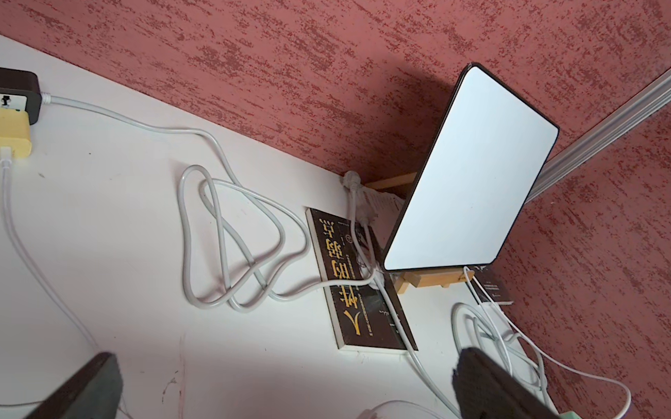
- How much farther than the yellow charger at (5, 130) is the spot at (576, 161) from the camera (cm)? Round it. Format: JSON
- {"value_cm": 54}
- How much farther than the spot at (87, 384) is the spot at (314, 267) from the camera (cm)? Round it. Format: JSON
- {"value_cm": 44}
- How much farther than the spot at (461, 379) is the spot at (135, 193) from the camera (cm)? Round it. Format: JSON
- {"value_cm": 28}
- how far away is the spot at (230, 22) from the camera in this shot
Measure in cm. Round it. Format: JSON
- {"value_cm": 44}
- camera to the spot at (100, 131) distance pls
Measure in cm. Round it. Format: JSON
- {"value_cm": 40}
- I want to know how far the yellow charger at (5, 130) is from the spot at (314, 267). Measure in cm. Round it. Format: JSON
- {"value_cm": 40}
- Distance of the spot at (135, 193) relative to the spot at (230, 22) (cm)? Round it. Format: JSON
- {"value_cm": 25}
